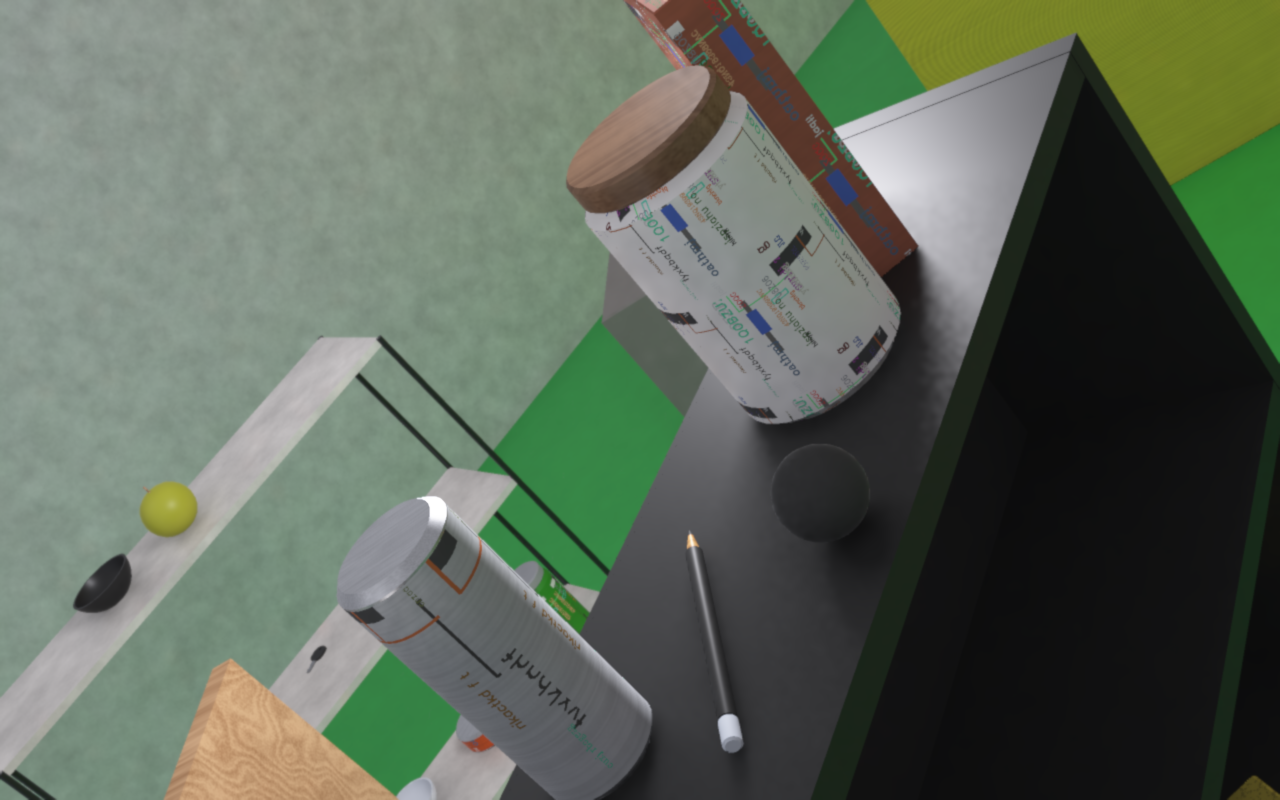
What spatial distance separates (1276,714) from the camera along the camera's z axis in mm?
1051

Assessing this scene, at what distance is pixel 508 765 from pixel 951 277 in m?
1.541

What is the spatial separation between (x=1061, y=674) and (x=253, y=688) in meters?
0.647

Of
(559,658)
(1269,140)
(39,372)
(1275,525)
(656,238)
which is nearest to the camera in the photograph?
(559,658)

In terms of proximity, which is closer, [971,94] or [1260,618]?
[971,94]

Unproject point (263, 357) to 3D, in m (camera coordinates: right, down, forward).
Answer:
(-0.945, -0.107, 3.877)

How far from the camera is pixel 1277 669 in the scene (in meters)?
1.077

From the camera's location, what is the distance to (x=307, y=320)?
3.940 meters

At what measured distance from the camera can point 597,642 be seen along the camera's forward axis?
2.251 ft

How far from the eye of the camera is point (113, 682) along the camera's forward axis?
369.5cm

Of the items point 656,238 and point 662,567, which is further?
point 662,567

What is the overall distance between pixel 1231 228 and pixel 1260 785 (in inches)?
82.91

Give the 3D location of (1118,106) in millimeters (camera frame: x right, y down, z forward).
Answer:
(256, -157, 826)

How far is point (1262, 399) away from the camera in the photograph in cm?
90.2

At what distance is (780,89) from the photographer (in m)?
0.707

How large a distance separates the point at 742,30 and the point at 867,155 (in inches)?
7.50

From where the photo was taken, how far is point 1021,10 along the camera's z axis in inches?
114.60
